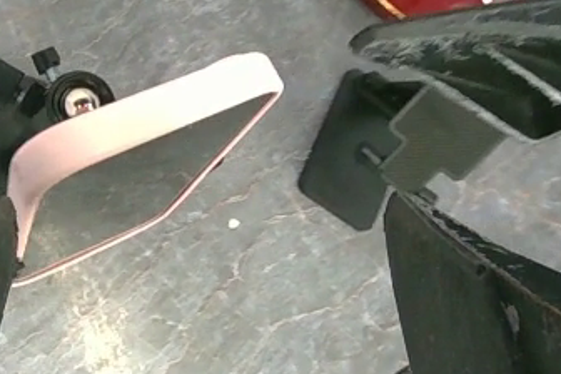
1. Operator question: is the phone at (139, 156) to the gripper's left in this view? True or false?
true
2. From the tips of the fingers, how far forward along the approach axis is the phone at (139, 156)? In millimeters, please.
The phone at (139, 156): 21 mm.
